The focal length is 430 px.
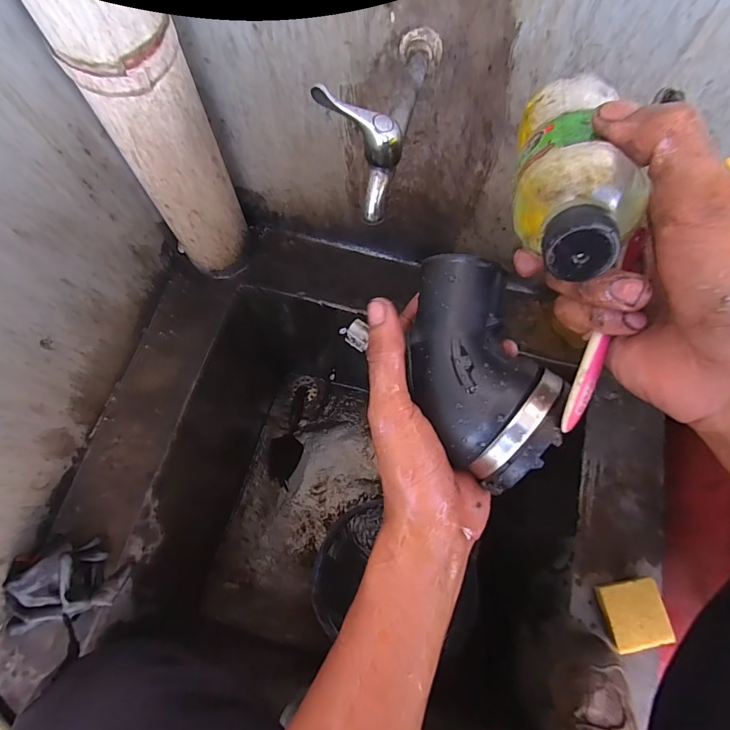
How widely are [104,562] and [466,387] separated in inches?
22.61

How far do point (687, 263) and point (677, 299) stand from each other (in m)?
0.016

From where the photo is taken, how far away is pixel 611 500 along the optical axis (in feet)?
2.028

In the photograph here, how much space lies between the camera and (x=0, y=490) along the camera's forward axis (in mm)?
491

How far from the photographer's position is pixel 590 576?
58.8cm

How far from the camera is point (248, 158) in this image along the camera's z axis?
61.6 cm

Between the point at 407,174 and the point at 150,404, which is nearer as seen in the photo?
the point at 407,174

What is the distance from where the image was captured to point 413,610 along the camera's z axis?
0.764ft

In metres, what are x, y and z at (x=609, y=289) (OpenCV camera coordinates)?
(0.112, -0.034, 0.196)

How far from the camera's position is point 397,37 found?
1.325 ft

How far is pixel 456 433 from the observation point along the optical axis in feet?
0.806

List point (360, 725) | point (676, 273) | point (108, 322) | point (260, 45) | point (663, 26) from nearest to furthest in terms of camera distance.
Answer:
point (676, 273) → point (360, 725) → point (663, 26) → point (260, 45) → point (108, 322)

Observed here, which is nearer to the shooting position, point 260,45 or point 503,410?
point 503,410

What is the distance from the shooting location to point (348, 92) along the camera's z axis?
0.472m

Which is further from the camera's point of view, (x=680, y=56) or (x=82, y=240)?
(x=82, y=240)

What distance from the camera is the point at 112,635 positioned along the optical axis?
631 millimetres

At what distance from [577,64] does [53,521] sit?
0.809m

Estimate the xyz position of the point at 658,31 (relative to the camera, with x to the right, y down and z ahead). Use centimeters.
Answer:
(24.1, -27.5, 35.2)

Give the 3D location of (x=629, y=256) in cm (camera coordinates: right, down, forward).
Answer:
(13.1, -5.4, 21.2)

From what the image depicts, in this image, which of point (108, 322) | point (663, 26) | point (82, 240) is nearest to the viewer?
point (663, 26)

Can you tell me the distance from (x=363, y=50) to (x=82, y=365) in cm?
51.2

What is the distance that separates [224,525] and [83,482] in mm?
454

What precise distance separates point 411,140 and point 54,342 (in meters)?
0.492
